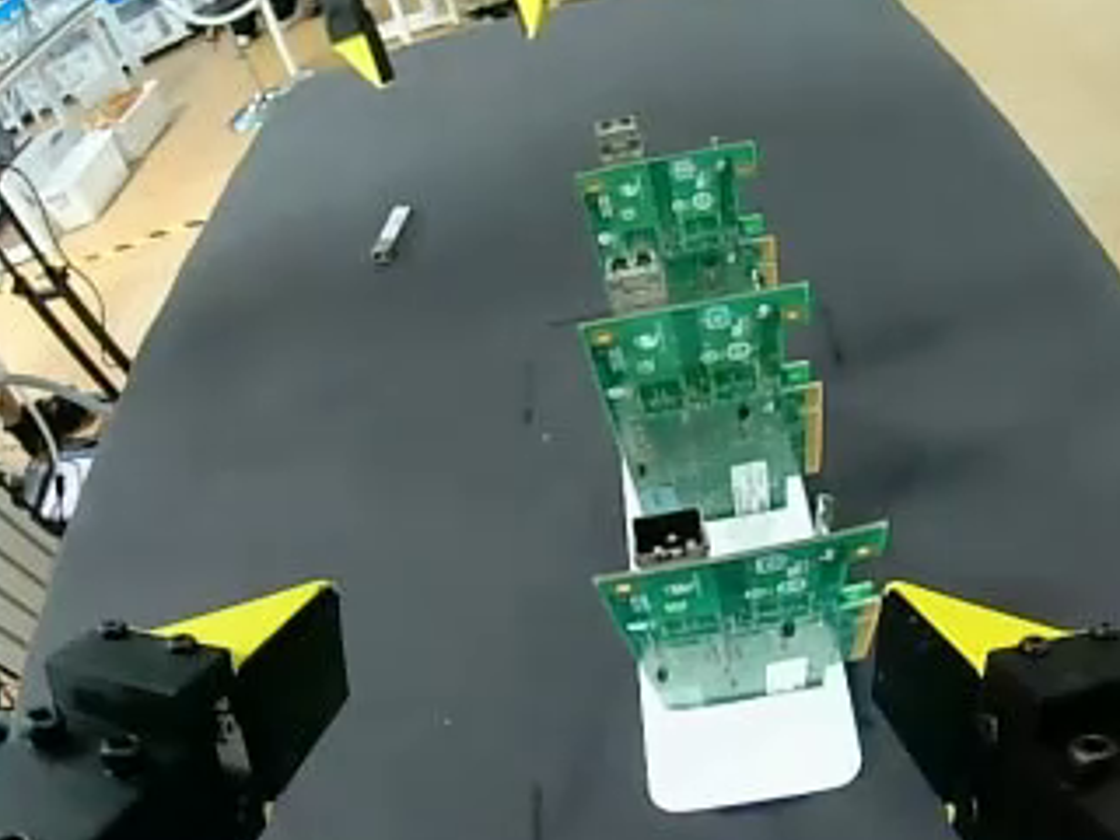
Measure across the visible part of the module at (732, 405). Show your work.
Physical size ~ 6.7 cm
Edges: (613, 427), (819, 390)
Size in pixels = sqrt((819 - 613)**2 + (427 - 390)**2) = 209 px
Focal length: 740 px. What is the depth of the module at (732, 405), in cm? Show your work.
Distance = focal length * physical size / size in pixels = 740 * 6.7 / 209 = 23.7 cm
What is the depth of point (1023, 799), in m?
0.061
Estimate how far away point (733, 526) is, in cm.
28.7
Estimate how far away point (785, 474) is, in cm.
26.7
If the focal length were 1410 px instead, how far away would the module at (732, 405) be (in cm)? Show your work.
Distance = focal length * physical size / size in pixels = 1410 * 6.7 / 209 = 45.2 cm
